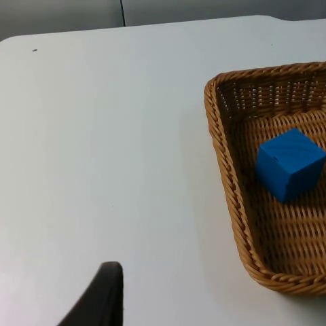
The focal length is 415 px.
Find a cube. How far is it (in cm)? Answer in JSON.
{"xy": [290, 164], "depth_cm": 43.3}
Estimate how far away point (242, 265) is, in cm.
43.0
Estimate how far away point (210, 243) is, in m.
0.45
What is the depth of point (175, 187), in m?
0.51
